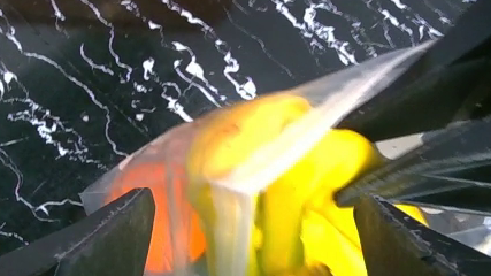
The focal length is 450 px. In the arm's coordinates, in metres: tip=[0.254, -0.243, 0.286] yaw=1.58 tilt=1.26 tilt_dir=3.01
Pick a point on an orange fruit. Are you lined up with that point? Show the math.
Orange fruit: at (173, 220)
Going straight down, the gripper lands at: (254, 203)
Offset right in the picture: about -0.020 m
Offset up in the picture: about -0.002 m
Picture right, in the arm's axes = (cos(yaw), sin(yaw)) = (cos(1.58), sin(1.58)) = (-0.009, 1.000)
Picture up, in the arm's axes = (-sin(yaw), cos(yaw)) = (-1.000, -0.009)
Move = offset right * picture right + offset up * picture up = -0.020 * (-0.009, 1.000) + (-0.002) * (-1.000, -0.009) = (0.002, -0.020) m
Goal = tip + move = (0.254, -0.243) + (0.002, -0.020) = (0.256, -0.263) m
Length of the move = sqrt(0.002^2 + (-0.020)^2) = 0.02010 m
Lined up (within 0.02 m)? 0.02010 >= 0.02, so no
